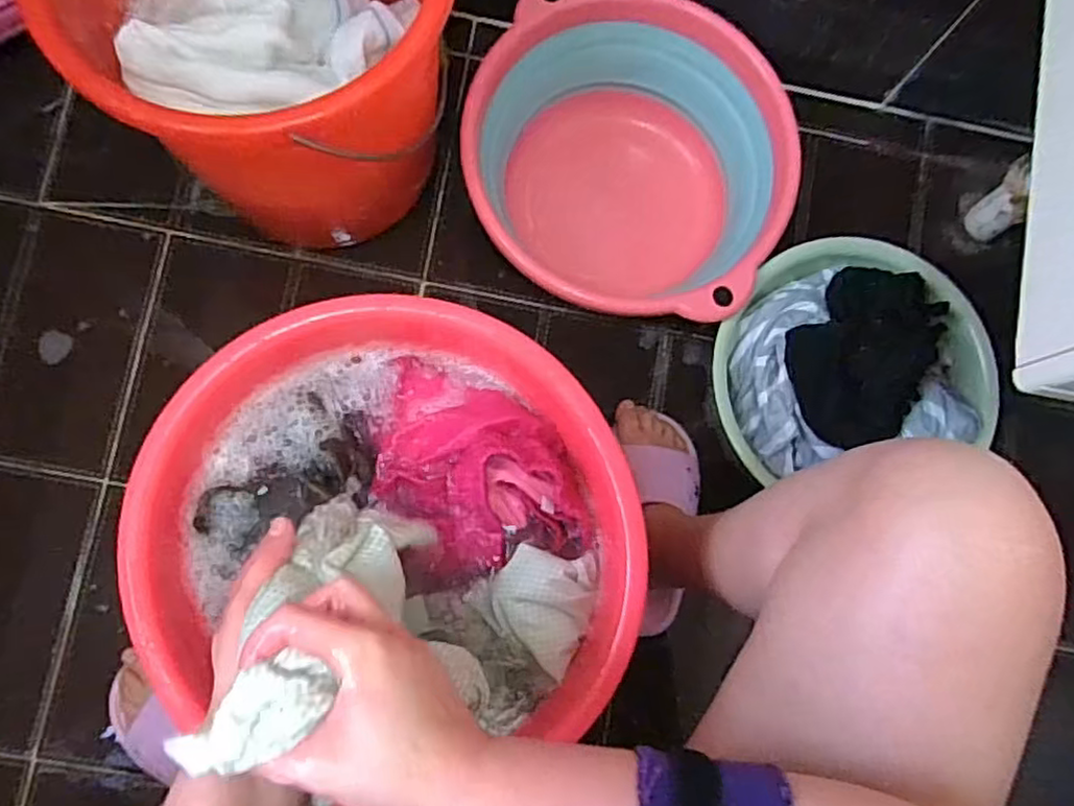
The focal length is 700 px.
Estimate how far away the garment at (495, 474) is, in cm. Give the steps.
Endpoints: (421, 357), (421, 591)
Physical size ≈ 18.2 cm
Size in the image = 591 - 357 = 234 px
Distance from the camera = focal length * physical size / size in the image = 700 * 18.2 / 234 = 54.4 cm
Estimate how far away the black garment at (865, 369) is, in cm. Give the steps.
Endpoints: (853, 266), (853, 448)
Physical size ≈ 18.7 cm
Size in the image = 448 - 266 = 182 px
Distance from the camera = focal length * physical size / size in the image = 700 * 18.7 / 182 = 71.9 cm
